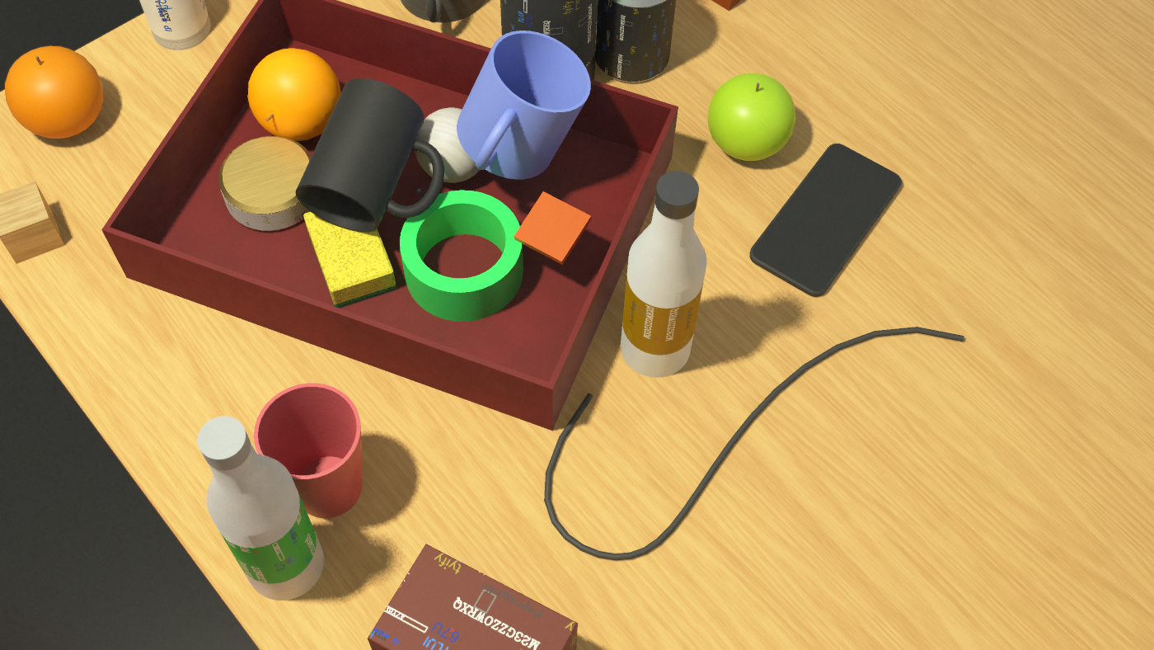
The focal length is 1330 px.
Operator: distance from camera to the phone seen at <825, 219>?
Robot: The camera is 47.2 inches from the phone seen at <825, 219>.
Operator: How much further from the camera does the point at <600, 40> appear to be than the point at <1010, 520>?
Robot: by 7.4 inches
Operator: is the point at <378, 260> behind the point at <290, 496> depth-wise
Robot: yes
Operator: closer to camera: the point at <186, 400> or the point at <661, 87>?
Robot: The point at <186, 400> is in front.
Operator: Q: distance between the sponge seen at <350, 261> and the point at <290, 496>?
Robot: About 11.1 inches.
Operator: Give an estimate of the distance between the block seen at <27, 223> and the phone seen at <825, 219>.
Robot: They're about 27.4 inches apart.
